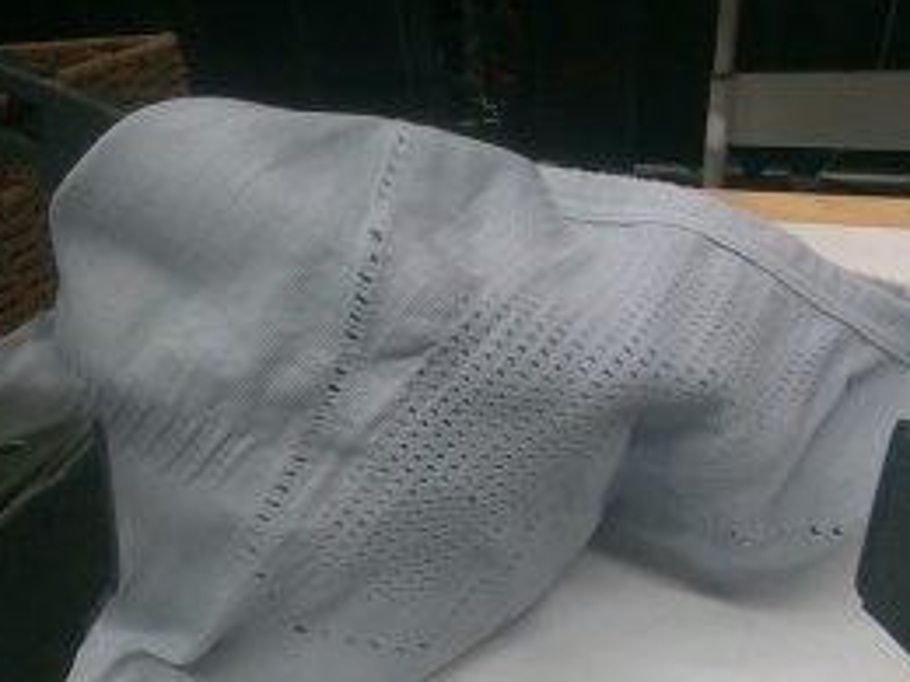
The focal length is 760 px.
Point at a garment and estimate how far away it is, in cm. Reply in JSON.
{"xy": [456, 368], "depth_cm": 16.8}
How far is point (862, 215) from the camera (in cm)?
45.4
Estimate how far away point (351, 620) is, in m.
0.188
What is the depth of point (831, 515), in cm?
19.8
